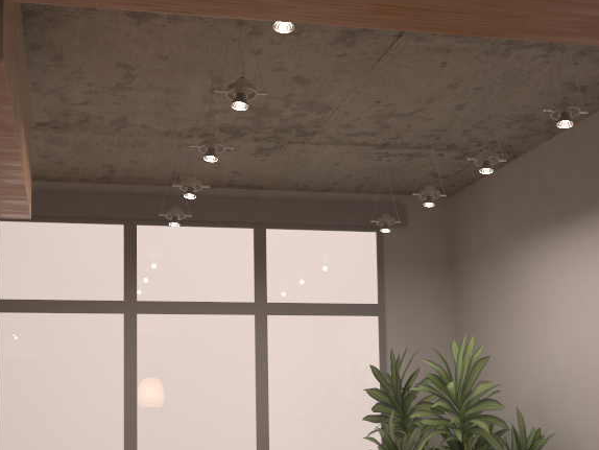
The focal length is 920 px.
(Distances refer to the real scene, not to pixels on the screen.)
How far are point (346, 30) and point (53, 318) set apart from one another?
349 centimetres

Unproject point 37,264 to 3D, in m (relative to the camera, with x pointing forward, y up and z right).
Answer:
(6.86, -0.30, -1.97)

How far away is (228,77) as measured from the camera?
502 centimetres

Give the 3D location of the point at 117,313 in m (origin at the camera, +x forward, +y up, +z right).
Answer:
(6.93, -0.67, -1.39)

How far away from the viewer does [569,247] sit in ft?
19.5

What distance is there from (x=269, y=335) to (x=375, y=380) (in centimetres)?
93

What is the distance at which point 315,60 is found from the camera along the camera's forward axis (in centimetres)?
482

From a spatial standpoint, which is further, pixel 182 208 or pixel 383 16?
pixel 182 208

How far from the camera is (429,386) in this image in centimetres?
581

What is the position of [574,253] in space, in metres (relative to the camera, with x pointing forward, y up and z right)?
(5.89, -0.18, 1.72)

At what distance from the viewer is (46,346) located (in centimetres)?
675

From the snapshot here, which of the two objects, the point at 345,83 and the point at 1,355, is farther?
the point at 1,355

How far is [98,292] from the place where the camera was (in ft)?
22.7

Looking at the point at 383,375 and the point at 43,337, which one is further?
the point at 383,375

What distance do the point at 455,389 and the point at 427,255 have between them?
2084 mm

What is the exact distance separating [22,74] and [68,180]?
326 cm

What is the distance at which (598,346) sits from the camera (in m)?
5.56

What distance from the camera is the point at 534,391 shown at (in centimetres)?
626

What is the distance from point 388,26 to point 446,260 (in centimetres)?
491

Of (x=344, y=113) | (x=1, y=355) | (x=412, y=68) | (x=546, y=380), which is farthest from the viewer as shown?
(x=1, y=355)

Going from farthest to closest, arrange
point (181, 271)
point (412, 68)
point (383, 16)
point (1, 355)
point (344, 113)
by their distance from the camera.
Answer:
point (181, 271) > point (1, 355) > point (344, 113) > point (412, 68) > point (383, 16)

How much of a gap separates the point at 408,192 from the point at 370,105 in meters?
2.20

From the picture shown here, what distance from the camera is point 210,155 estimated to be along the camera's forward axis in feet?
15.7
